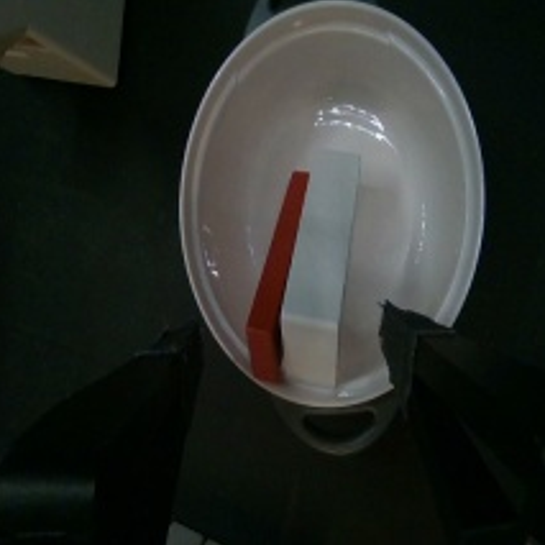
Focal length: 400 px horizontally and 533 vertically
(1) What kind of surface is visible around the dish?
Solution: The surface is dark and plain.
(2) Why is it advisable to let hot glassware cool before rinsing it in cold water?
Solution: A sudden change in temperature can cause the glass to crack.
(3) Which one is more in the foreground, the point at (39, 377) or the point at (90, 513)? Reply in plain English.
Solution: The point at (90, 513) is nearer the lens.
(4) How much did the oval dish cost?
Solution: The photo cannot show that.
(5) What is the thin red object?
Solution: A rectangular block.
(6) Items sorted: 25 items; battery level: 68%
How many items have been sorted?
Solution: 25 items.
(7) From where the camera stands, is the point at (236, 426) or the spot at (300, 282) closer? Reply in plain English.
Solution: The spot at (300, 282).
